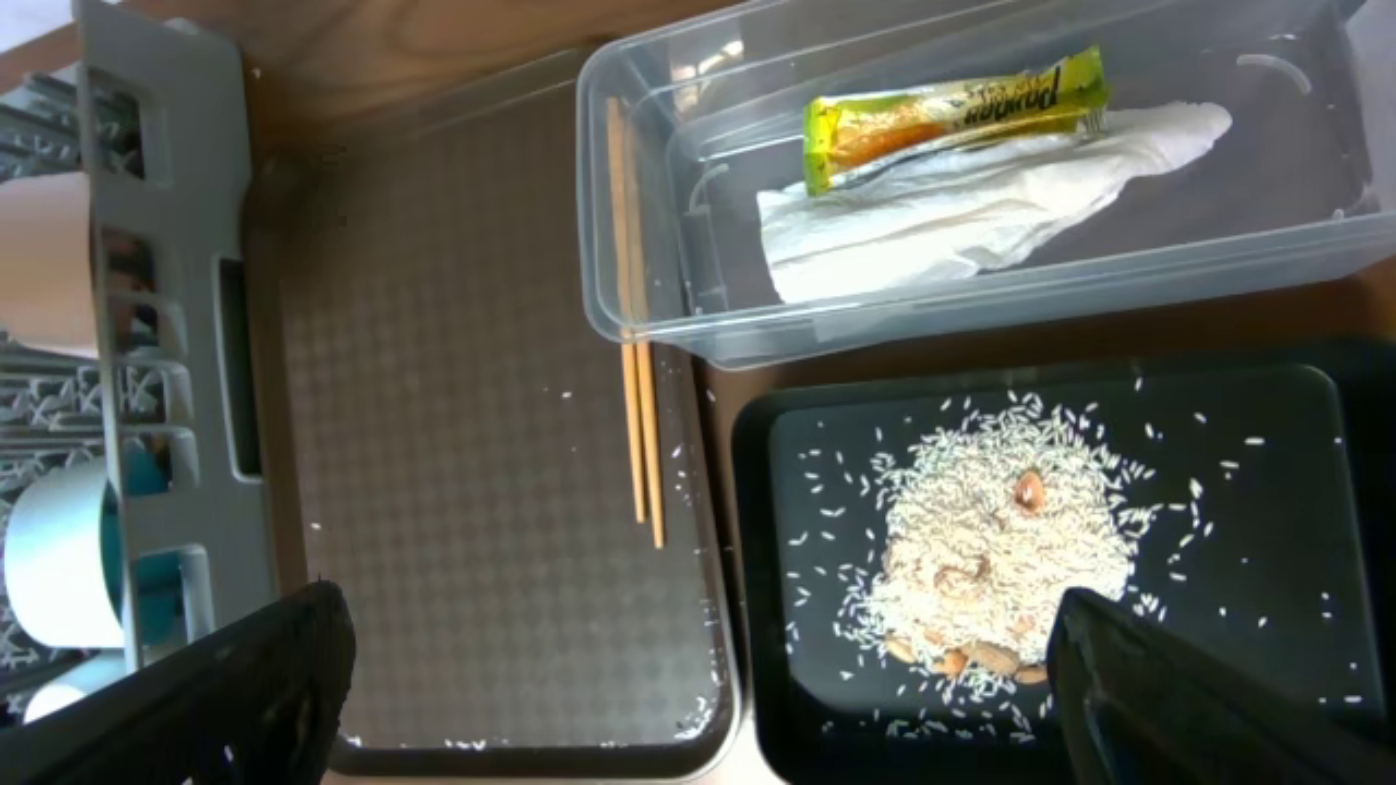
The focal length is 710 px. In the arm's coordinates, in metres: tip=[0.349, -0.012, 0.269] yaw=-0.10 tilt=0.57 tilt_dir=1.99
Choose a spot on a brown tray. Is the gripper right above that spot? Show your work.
Brown tray: at (546, 663)
Spot straight below the gripper: (859, 491)
Error right in the picture ≈ -0.176 m
Error up in the picture ≈ -0.104 m
Picture right, in the arm's axes = (cos(yaw), sin(yaw)) = (cos(-0.10), sin(-0.10)) = (0.995, -0.100)
Picture up, in the arm's axes = (-sin(yaw), cos(yaw)) = (0.100, 0.995)
Move = error right · picture right + error up · picture up = -0.176 · (0.995, -0.100) + (-0.104) · (0.100, 0.995) = (-0.186, -0.086) m
New position = tip + move = (0.349, -0.012) + (-0.186, -0.086) = (0.163, -0.098) m
Distance to move = √((-0.186)² + (-0.086)²) = 0.205 m
Lined up (within 0.02 m)? 0.205 ≥ 0.02, so no
